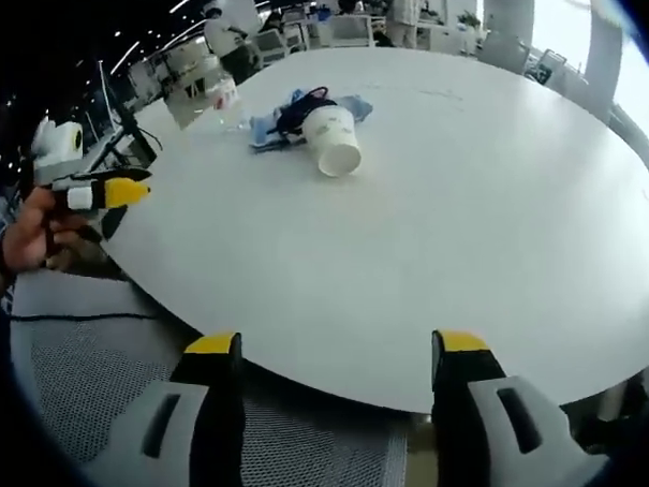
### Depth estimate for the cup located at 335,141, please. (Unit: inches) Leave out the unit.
9.4

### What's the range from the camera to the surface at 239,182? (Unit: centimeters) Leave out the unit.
31.1

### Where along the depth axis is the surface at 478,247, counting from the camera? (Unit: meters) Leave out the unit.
0.193

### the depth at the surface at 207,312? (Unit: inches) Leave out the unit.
8.3

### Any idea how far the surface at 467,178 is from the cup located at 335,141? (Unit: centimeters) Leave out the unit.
17.4

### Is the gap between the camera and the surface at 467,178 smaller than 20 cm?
No

